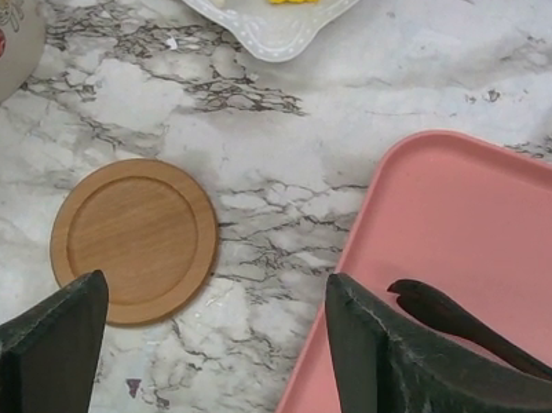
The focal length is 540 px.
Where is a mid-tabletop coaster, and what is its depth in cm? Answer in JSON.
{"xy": [134, 241], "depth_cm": 28.3}
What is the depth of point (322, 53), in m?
0.312
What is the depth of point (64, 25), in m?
0.335
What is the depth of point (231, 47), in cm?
31.9
